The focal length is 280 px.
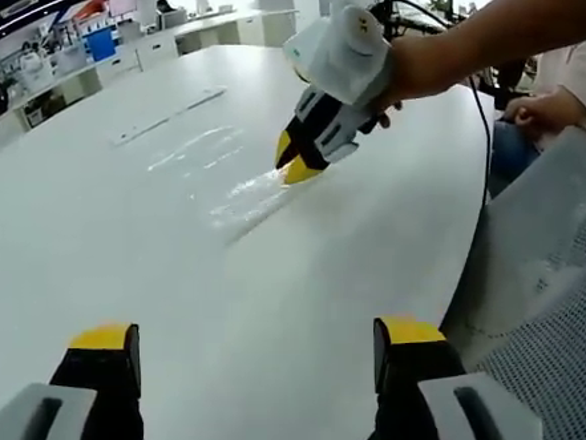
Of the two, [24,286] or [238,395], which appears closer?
[238,395]

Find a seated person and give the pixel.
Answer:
(564,75)

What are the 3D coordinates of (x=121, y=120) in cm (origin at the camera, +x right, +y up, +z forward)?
(-41.4, 24.0, 56.4)

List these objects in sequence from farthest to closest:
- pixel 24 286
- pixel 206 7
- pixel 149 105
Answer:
pixel 206 7 → pixel 149 105 → pixel 24 286

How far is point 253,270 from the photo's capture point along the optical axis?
0.861ft

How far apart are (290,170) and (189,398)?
0.249 metres

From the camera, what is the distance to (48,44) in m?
3.092

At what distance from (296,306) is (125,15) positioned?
19.380 ft

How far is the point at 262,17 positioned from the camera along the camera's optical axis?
290.2 centimetres

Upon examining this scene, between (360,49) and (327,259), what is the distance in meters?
0.186

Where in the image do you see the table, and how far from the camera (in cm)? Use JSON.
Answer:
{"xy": [20, 274], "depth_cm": 24.1}

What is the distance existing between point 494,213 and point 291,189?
0.860ft

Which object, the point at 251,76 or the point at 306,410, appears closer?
the point at 306,410

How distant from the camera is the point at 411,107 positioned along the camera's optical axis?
0.517 metres

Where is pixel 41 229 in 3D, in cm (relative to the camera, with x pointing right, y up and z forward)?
(-37.9, -2.4, 30.4)

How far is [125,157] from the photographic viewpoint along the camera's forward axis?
0.431m

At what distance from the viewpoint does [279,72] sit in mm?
710

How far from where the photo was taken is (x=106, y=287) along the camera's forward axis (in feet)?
0.799

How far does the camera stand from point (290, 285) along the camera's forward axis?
251 millimetres
